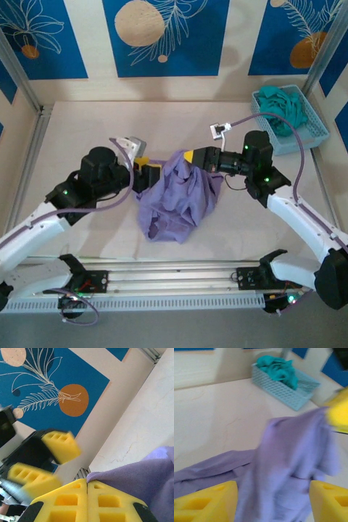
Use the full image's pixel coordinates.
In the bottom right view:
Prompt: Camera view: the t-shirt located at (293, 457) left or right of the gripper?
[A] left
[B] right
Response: B

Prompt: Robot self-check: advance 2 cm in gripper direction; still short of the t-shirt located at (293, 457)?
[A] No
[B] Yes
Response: B

